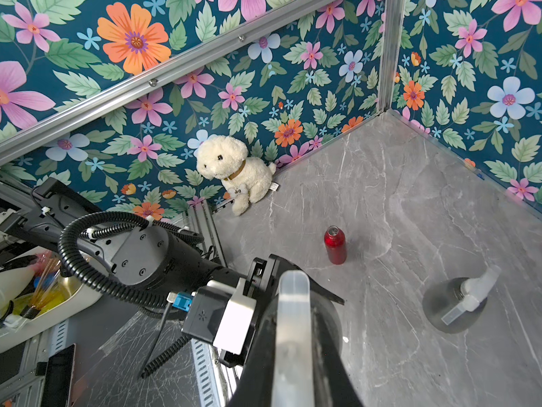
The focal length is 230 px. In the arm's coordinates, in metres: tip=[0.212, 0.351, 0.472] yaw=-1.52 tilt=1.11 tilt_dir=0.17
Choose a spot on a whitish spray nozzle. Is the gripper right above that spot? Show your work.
Whitish spray nozzle: pixel (292, 317)
Spot straight below the gripper: (288, 328)
Error right in the picture ≈ 0.006 m
Error up in the picture ≈ 0.000 m
Picture right, in the arm's axes = (cos(yaw), sin(yaw)) = (cos(-1.52), sin(-1.52)) = (0.051, -0.999)
Picture up, in the arm's axes = (-sin(yaw), cos(yaw)) = (0.999, 0.051)
Move = error right × picture right + error up × picture up = 0.006 × (0.051, -0.999) + 0.000 × (0.999, 0.051) = (0.000, -0.006) m
Target = tip + move = (0.212, 0.351) + (0.000, -0.006) = (0.212, 0.345) m
Length of the move = √(0.000² + (-0.006)²) = 0.006 m
Lined up (within 0.02 m)? 0.006 < 0.02, so yes
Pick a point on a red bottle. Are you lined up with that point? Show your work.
Red bottle: pixel (334, 244)
Spot straight below the gripper: (288, 328)
Error right in the picture ≈ 0.019 m
Error up in the picture ≈ 0.205 m
Picture right, in the arm's axes = (cos(yaw), sin(yaw)) = (cos(-1.52), sin(-1.52)) = (0.051, -0.999)
Picture up, in the arm's axes = (-sin(yaw), cos(yaw)) = (0.999, 0.051)
Move = error right × picture right + error up × picture up = 0.019 × (0.051, -0.999) + 0.205 × (0.999, 0.051) = (0.206, -0.009) m
Target = tip + move = (0.212, 0.351) + (0.206, -0.009) = (0.418, 0.342) m
Length of the move = √(0.206² + (-0.009)²) = 0.206 m
Lined up (within 0.02 m)? 0.206 ≥ 0.02, so no
